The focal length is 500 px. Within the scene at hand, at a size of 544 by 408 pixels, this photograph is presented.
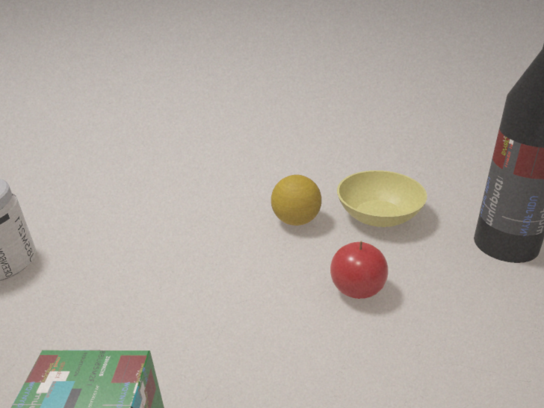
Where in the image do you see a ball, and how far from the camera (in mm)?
(296, 199), 616 mm

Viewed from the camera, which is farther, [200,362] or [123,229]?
[123,229]

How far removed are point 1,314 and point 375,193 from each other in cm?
48.5

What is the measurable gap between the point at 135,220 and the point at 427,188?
41.9cm

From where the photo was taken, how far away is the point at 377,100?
1022mm

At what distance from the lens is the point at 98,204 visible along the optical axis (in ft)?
2.36

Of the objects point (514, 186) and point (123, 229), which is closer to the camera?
point (514, 186)

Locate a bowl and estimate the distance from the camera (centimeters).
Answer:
[381, 197], 69.7 centimeters

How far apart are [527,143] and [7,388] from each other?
1.827 ft

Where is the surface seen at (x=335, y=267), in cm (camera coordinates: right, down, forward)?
(6.7, 6.7, 52.2)

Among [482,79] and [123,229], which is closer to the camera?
[123,229]

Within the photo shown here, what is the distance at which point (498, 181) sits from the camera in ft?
1.80

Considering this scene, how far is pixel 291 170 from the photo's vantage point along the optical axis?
30.97 inches

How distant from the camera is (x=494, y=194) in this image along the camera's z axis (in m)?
0.56

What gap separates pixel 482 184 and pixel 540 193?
0.20 m

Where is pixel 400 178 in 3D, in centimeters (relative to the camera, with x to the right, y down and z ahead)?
(17.9, -3.5, 69.0)

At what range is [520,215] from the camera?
21.49 inches

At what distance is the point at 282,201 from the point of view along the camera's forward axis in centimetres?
62.2

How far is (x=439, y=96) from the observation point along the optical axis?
103.2cm
